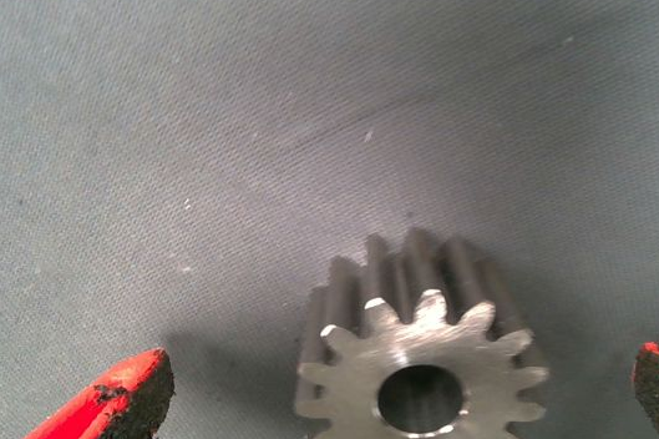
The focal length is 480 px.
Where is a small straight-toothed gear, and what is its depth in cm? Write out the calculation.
Pixel: (394, 394)
Opposite edges: (303, 345), (546, 370)
Span in pixels = √((546 − 303)² + (370 − 345)²) = 244 px
True span ≈ 4.2 cm
Distance from the camera = focal length × true span ÷ span in pixels = 480 × 4.2 ÷ 244 = 8.3 cm
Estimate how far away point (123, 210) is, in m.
0.094
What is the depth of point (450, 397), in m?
0.086
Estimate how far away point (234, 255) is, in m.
0.099
